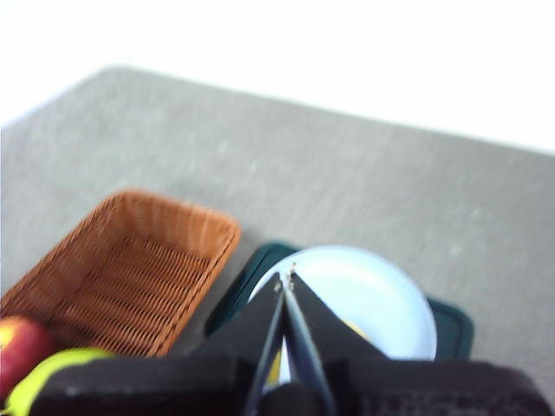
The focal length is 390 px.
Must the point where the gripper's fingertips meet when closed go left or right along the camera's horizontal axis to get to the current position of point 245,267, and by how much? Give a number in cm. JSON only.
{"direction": "left", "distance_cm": 5.0}

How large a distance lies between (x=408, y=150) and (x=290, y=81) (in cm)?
28.3

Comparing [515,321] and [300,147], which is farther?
[300,147]

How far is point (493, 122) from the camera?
26.33 inches

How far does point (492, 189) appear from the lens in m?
0.588

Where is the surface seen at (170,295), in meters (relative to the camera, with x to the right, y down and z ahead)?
(-0.135, 0.105, 0.462)

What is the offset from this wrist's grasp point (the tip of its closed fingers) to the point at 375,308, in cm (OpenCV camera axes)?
(10.1, 8.5, 31.9)

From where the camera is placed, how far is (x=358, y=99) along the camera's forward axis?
748mm

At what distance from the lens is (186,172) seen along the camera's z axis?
2.119 ft

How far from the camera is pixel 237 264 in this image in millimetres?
505

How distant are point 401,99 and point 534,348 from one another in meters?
0.459

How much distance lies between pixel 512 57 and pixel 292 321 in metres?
0.645

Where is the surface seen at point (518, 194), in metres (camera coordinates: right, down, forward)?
(0.343, -0.018, 0.578)

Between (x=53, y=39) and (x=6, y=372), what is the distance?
2.589 ft

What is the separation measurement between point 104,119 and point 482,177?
0.692 metres

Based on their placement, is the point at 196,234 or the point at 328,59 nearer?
the point at 196,234

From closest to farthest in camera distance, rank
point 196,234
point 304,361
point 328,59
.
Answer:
point 304,361 → point 196,234 → point 328,59

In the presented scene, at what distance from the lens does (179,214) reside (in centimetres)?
49.7

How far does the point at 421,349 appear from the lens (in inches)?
15.54

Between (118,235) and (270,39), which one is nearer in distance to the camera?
(118,235)

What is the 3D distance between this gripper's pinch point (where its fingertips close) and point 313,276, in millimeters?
352

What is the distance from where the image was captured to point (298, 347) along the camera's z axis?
0.098m

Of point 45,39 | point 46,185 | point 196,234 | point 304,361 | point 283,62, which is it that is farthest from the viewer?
point 45,39

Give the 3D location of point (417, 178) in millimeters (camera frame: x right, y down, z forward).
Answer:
(208, -44, 611)

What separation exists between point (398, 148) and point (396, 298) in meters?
0.310

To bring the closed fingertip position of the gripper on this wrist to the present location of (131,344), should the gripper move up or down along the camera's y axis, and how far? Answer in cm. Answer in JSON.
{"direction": "down", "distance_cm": 11.9}

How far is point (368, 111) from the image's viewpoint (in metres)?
0.752
